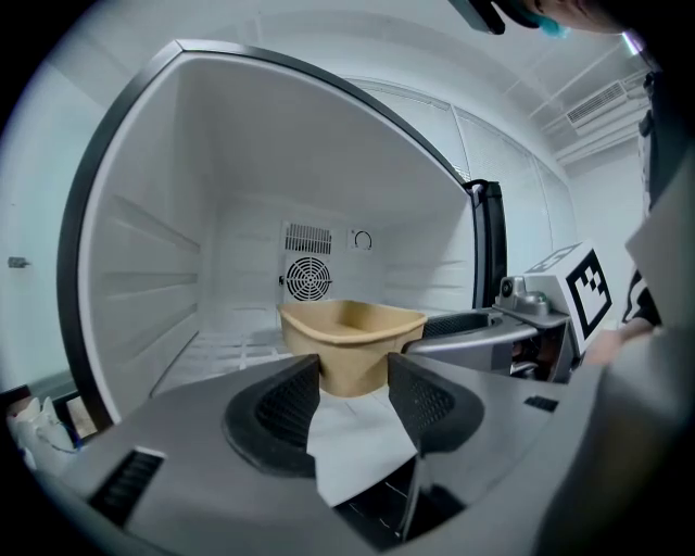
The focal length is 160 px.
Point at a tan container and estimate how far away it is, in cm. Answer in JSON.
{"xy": [349, 346], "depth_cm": 9.0}
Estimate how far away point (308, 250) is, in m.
0.298
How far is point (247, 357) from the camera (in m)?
0.154
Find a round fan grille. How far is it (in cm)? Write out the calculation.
Position in the image: (307, 275)
Edges: (287, 279), (329, 279)
Apparent size = 329 - 287 = 42 px
True size ≈ 7.8 cm
Depth = focal length · true size / apparent size = 160 · 7.8 / 42 = 29.7 cm
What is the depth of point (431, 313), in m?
0.273
